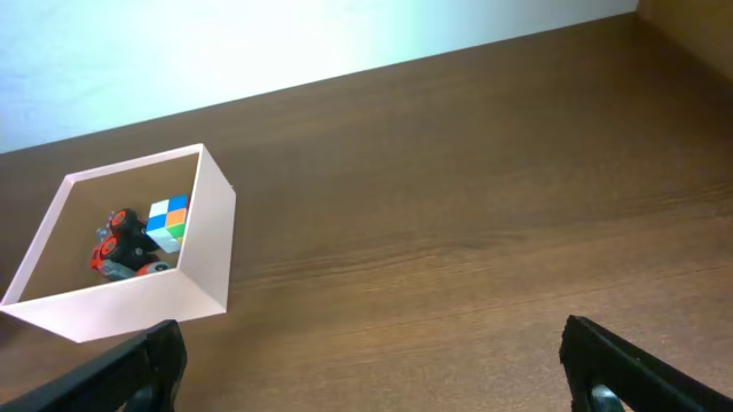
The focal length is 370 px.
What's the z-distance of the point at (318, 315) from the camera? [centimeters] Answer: 41.0
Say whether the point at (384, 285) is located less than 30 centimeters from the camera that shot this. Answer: nope
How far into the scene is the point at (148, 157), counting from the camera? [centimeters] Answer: 47.1
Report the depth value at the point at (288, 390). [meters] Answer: 0.365
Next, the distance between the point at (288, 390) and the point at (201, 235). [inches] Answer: 7.4
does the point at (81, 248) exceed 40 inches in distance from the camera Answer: nope
